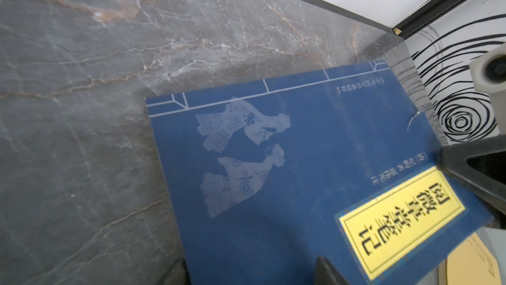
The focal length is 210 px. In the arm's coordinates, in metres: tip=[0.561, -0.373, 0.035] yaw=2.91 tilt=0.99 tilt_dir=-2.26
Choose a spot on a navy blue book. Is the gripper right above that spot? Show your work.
Navy blue book: at (279, 200)
Where the gripper would land: (253, 264)
Offset right in the picture ≈ 0.012 m
Offset up in the picture ≈ 0.027 m
Picture right, in the arm's axes = (cos(yaw), sin(yaw)) = (cos(2.91), sin(2.91)) = (-0.973, 0.230)
Picture up, in the arm's axes = (-sin(yaw), cos(yaw)) = (-0.230, -0.973)
Move = offset right × picture right + offset up × picture up = 0.012 × (-0.973, 0.230) + 0.027 × (-0.230, -0.973) = (-0.018, -0.024) m
Target = tip + move = (0.561, -0.373) + (-0.018, -0.024) = (0.543, -0.397) m
Length of the move = √((-0.018)² + (-0.024)²) = 0.030 m
Lined up (within 0.02 m)? 0.030 ≥ 0.02, so no
